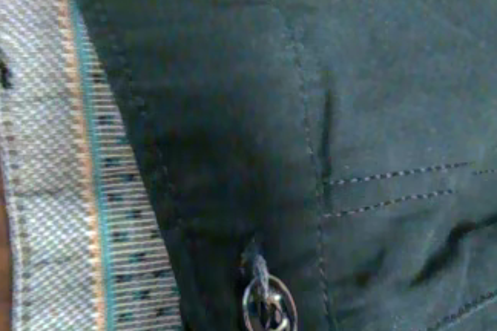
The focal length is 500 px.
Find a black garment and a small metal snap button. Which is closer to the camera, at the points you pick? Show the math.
Black garment: at (450, 115), depth ~ 15.1 cm
Small metal snap button: at (266, 305), depth ~ 12.3 cm
Compare the depths: 12.3 < 15.1
Closer: small metal snap button
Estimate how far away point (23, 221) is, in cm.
11.2
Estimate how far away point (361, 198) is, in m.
0.138
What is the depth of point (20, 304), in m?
0.111
